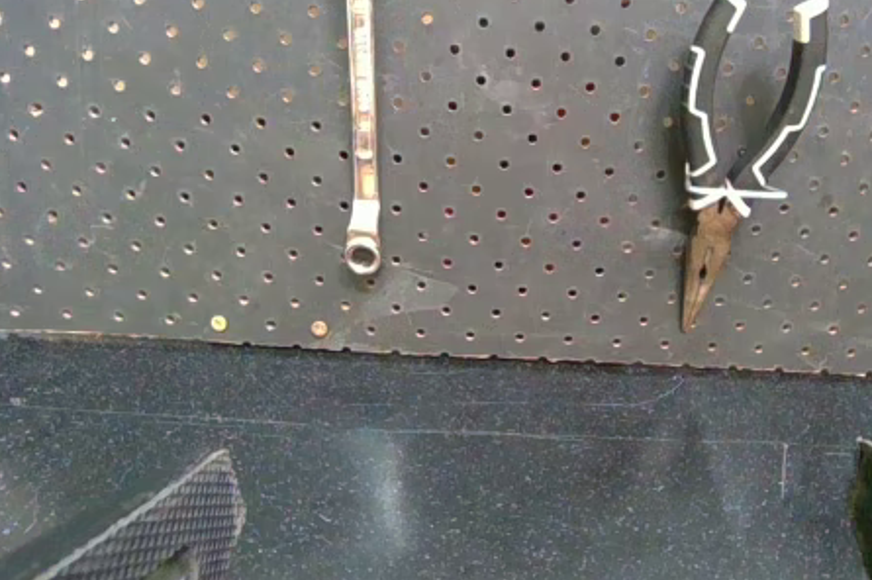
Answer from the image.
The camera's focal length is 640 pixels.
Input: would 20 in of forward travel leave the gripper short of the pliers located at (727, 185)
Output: no
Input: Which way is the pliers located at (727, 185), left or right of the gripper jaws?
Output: Easy: right.
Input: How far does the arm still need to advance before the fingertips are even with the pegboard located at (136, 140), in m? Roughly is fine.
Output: 0.21 m more.
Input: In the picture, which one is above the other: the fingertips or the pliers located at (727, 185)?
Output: The pliers located at (727, 185) appears above the fingertips in the picture.
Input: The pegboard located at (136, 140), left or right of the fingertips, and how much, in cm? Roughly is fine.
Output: 20 cm left, more or less.
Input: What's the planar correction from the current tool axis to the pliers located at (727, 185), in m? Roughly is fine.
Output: It's 0.08 m right and 0.03 m down in the gripper's frame.
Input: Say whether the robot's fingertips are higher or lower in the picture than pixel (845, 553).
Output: In the picture, the robot's fingertips appear higher than pixel (845, 553).
